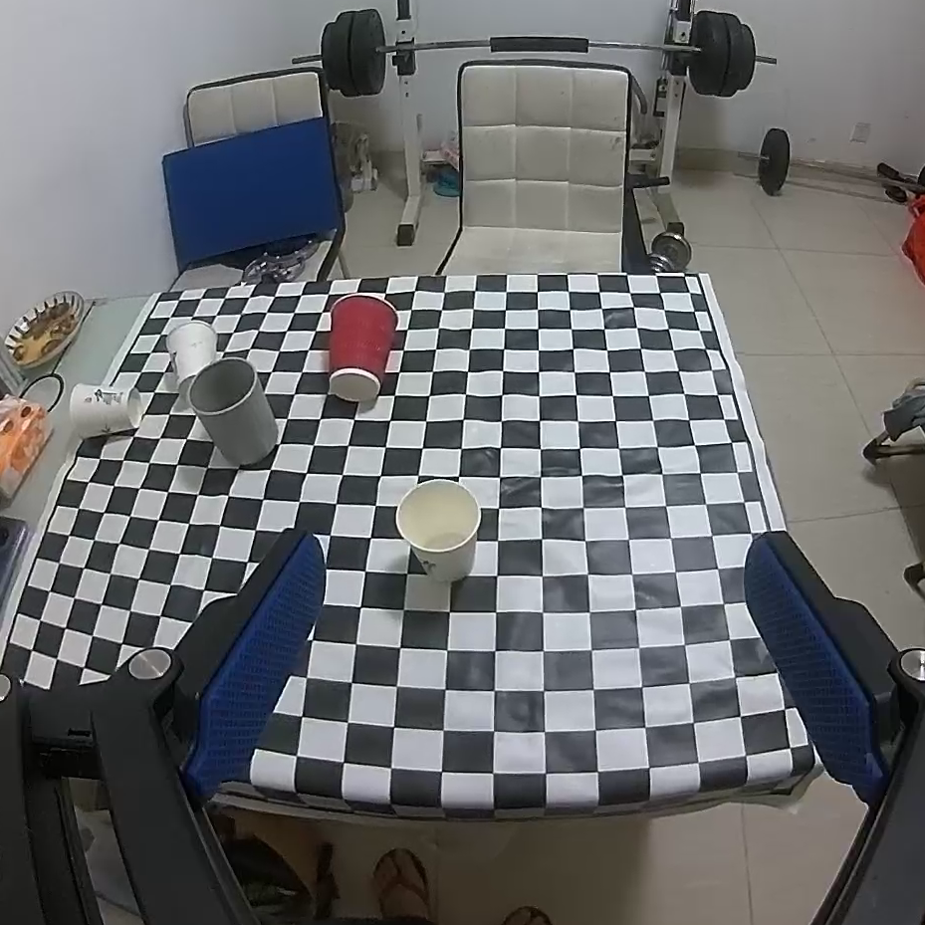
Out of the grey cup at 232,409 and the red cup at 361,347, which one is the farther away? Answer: The red cup is more distant.
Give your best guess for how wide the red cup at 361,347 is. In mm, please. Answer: Maybe 82 mm.
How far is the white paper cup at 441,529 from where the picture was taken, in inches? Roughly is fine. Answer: Depth: 24 in.
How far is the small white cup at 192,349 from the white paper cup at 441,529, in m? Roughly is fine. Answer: Around 0.45 m.
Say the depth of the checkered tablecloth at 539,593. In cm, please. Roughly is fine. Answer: That's 60 cm.
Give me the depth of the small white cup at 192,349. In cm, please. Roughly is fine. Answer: The camera is 76 cm from the small white cup at 192,349.
